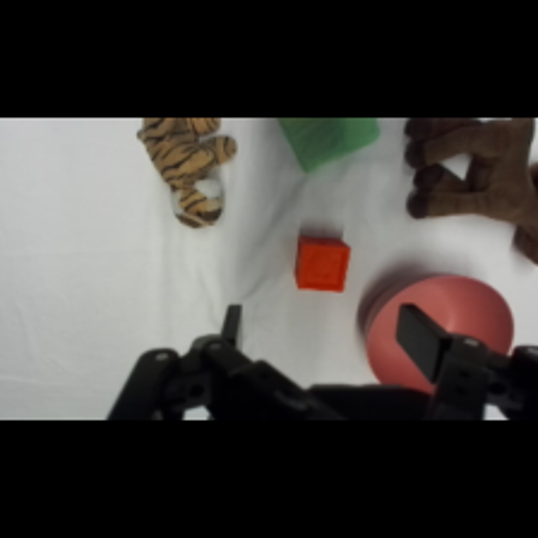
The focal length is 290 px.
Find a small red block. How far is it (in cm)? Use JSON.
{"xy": [323, 262], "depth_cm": 34.3}
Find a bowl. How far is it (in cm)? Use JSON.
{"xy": [450, 313], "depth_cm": 40.5}
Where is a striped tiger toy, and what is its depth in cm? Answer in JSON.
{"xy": [186, 162], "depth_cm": 29.9}
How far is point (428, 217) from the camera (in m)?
0.354
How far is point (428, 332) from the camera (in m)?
0.121
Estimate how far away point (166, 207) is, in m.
0.376
